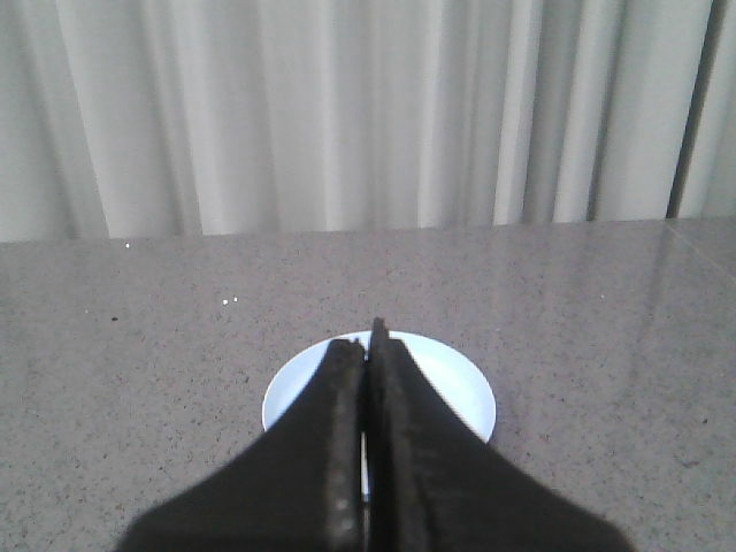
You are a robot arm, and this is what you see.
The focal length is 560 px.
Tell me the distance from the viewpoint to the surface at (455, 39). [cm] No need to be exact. About 69 cm.
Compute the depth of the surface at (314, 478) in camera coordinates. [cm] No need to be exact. About 7 cm.
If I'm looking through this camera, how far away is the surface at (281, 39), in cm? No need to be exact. About 69 cm.
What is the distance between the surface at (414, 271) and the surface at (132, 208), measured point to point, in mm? About 395 mm.
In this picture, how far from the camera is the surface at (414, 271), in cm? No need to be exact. About 67 cm.
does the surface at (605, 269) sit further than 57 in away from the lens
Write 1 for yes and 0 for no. 0
